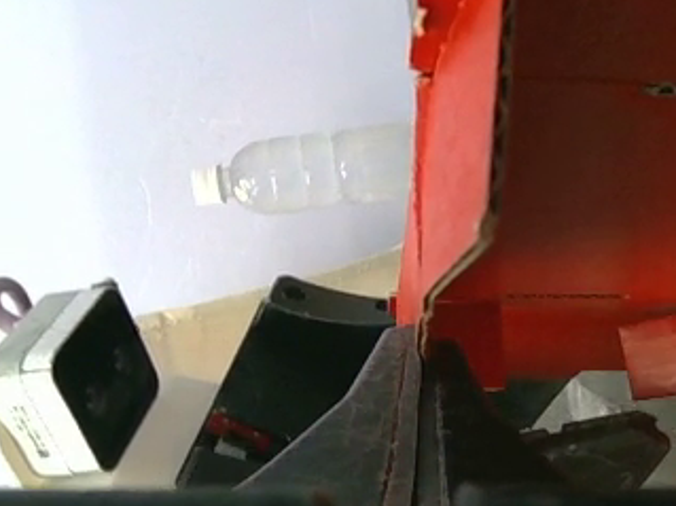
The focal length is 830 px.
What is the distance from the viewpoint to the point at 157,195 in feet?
2.928

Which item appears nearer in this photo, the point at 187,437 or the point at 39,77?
the point at 187,437

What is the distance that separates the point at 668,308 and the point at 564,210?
0.077 m

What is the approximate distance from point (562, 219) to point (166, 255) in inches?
31.13

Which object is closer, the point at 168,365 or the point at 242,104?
the point at 168,365

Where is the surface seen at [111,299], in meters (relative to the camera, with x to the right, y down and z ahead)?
(-0.067, 0.014, 0.260)

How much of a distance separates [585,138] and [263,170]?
0.590m

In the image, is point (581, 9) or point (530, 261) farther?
point (530, 261)

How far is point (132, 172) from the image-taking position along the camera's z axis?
0.894 meters

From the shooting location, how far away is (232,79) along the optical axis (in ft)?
2.941

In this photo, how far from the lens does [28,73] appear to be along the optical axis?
0.901 m

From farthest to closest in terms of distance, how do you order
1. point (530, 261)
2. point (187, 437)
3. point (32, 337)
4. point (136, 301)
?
point (136, 301)
point (187, 437)
point (32, 337)
point (530, 261)

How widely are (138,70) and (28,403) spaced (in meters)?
0.711

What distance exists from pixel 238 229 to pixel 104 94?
19.8 centimetres

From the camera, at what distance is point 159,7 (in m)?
0.901

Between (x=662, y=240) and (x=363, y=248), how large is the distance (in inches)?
29.48

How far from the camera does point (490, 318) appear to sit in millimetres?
184

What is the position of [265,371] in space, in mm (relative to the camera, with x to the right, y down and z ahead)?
(-23, 38, 274)

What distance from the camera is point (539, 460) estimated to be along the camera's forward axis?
0.086 metres

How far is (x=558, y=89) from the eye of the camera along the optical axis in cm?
8.6

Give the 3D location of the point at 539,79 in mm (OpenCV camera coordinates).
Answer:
(21, -18, 84)

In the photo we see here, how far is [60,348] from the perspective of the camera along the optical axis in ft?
0.768

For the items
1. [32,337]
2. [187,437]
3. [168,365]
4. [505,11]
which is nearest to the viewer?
[505,11]
